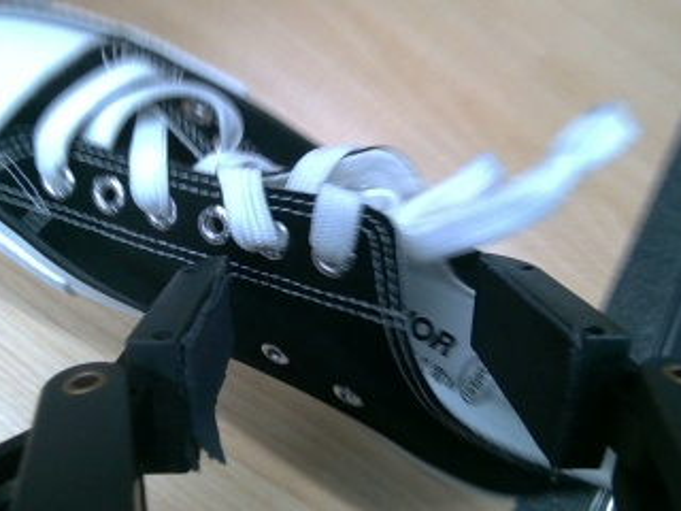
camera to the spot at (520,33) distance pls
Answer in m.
0.234 meters
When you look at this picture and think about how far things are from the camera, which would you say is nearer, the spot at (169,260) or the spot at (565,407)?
the spot at (565,407)
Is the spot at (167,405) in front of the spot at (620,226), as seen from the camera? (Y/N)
Y
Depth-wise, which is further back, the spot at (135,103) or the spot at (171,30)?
the spot at (171,30)
